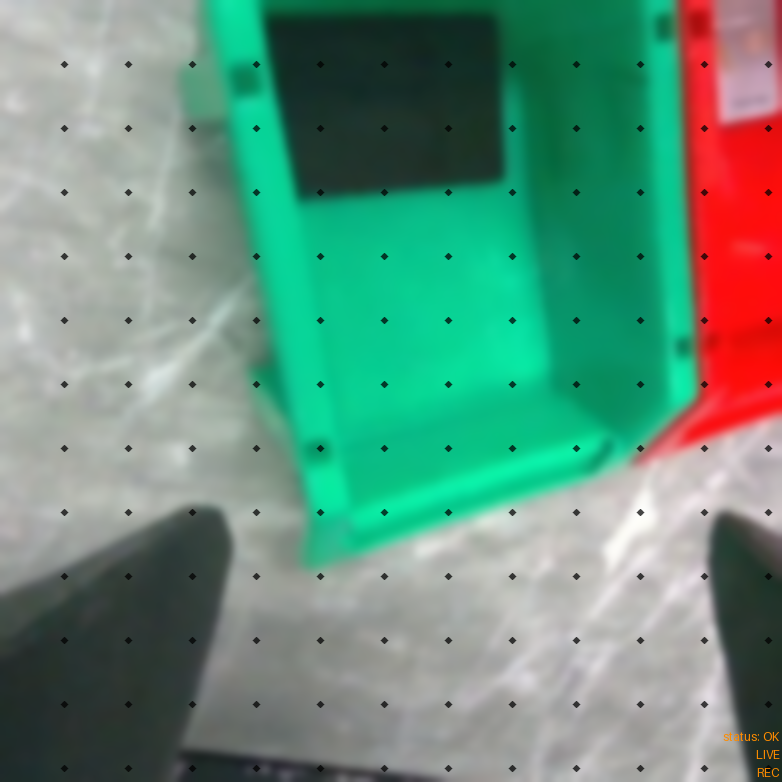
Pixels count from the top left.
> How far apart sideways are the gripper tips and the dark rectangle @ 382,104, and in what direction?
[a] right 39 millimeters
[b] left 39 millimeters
[b]
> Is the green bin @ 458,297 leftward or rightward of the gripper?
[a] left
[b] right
[a]
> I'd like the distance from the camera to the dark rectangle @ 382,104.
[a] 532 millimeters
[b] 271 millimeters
[b]
